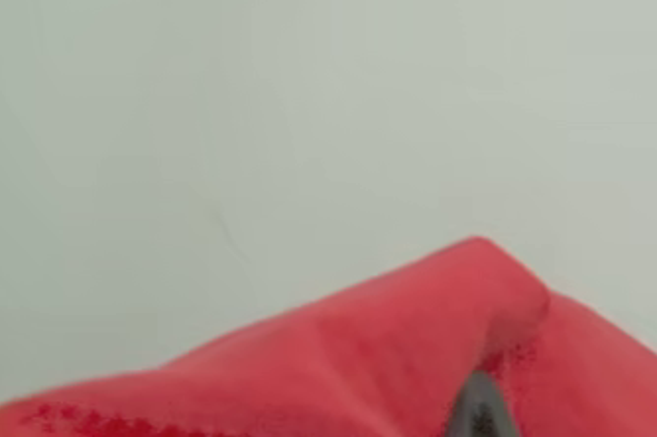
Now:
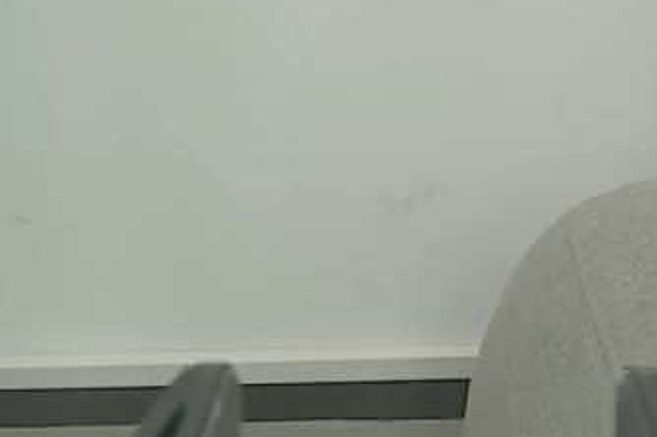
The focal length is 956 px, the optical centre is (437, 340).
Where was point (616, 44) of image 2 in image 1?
out of view
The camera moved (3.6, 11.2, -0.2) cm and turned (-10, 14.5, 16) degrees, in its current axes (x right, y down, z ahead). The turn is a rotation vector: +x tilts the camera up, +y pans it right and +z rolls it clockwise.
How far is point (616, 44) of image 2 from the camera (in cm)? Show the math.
In image 1: out of view, so can't triangulate
Estimated depth ≈ 66.2 cm
